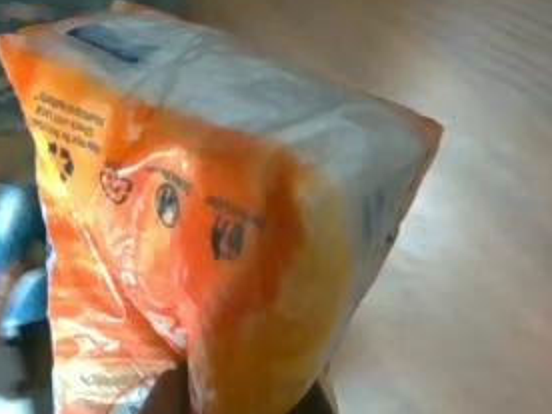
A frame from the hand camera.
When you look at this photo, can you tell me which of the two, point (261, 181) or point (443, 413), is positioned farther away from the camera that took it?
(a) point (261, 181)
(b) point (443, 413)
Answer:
(b)
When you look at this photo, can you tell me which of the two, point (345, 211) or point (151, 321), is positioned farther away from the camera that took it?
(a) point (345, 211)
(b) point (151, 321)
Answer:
(b)
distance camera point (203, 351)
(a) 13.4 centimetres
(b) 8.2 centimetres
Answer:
(b)
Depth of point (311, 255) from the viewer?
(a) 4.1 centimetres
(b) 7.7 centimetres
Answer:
(b)
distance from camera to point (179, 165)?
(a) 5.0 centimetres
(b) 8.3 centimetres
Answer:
(b)
